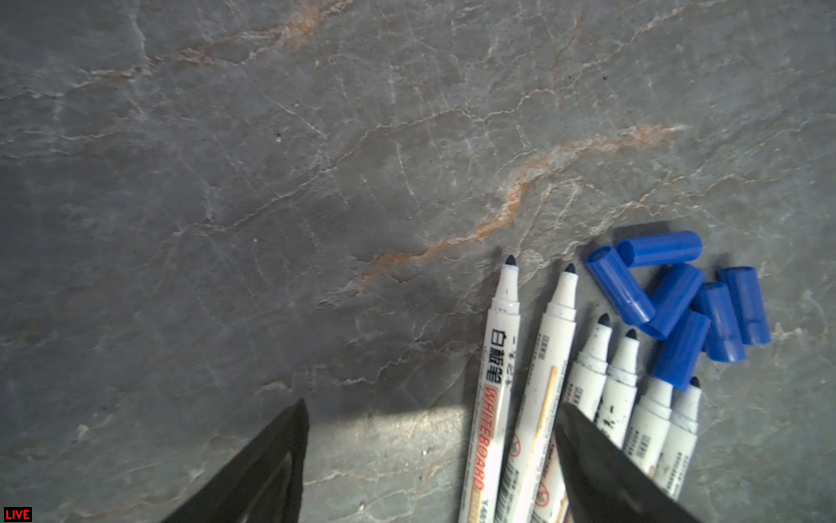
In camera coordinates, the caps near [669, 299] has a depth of 135 millimetres.
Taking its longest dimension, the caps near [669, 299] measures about 36 millimetres.
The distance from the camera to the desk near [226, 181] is 118 millimetres.
